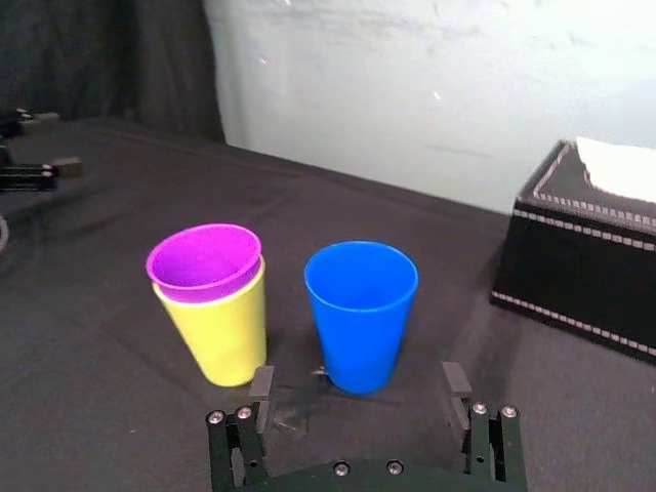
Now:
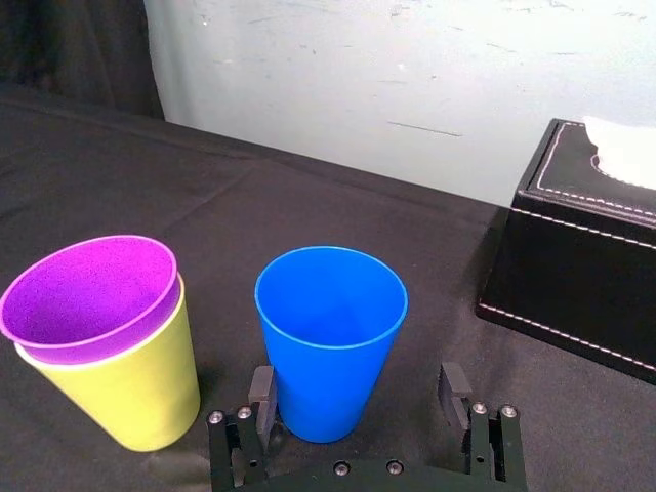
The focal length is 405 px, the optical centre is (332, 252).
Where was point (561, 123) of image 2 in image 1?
[565, 144]
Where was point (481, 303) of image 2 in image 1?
[493, 292]
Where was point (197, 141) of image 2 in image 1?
[257, 162]
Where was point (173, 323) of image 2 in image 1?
[256, 282]
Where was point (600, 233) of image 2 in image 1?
[582, 229]
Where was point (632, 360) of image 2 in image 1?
[624, 340]
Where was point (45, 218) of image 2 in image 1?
[140, 222]
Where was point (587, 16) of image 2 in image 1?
[607, 50]
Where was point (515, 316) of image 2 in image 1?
[521, 302]
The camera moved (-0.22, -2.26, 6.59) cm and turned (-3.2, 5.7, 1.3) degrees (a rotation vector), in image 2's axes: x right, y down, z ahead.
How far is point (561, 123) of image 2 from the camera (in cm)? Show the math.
Same point in image 1: (565, 144)
Lens distortion: small
Without the rotation = (565, 144) rotated by (3.2, -5.7, -1.3) degrees = (515, 121)
Shift in x = 515 - 561 = -46 px
Pixels from centre = 515 - 332 = 183 px
Depth = (focal length × move right - pixels from centre × move ahead) / shift = (405 × (-0.22) - 183 × 6.59) / (-46) = (-89.1 - 1205.97) / (-46) = -1295.07 / (-46) = 28.2 cm
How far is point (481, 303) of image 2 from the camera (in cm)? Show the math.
Same point in image 1: (493, 292)
Lens distortion: small
Without the rotation = (493, 292) rotated by (3.2, -5.7, -1.3) degrees = (448, 265)
Shift in y = 265 - 303 = -38 px
Pixels from centre = 265 - 252 = 13 px
Depth = (focal length × move down - pixels from centre × move ahead) / shift = (405 × (-2.26) - 13 × 6.59) / (-38) = (-915.3 - 85.67) / (-38) = -1000.97 / (-38) = 26.3 cm
